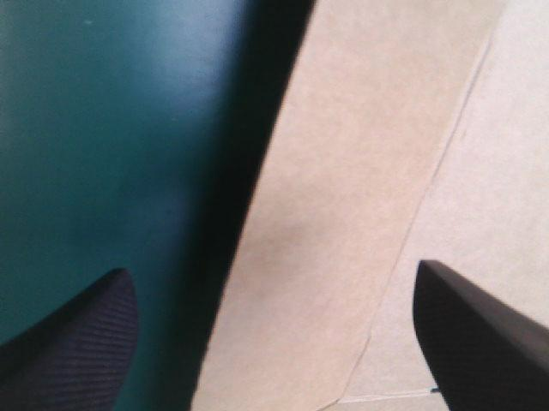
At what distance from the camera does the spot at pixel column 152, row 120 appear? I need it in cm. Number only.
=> 14
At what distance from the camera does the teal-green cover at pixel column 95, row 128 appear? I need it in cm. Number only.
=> 14
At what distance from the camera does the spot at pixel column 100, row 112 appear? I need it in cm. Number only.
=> 14
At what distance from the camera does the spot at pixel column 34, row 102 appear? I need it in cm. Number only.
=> 13
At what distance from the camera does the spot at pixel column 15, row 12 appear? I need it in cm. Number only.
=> 12
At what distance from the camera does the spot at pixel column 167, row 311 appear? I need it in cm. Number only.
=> 17
